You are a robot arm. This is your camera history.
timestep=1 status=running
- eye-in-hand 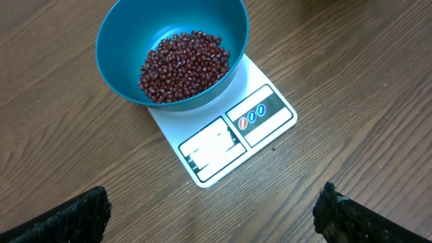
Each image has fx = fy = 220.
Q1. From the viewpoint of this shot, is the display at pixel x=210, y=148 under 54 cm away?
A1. yes

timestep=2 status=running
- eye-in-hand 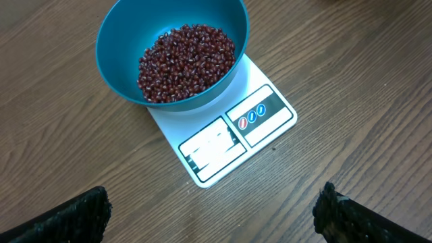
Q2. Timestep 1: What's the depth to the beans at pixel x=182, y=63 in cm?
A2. 27.1 cm

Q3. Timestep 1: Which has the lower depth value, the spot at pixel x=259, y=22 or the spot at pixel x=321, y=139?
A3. the spot at pixel x=321, y=139

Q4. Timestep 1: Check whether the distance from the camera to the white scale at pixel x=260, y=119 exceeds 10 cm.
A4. yes

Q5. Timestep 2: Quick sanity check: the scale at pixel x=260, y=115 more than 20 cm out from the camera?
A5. yes

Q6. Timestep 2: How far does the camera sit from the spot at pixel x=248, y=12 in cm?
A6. 35.0 cm

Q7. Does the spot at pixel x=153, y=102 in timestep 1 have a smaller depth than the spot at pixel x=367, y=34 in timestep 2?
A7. yes

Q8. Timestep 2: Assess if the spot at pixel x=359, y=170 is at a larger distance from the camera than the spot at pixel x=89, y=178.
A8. no

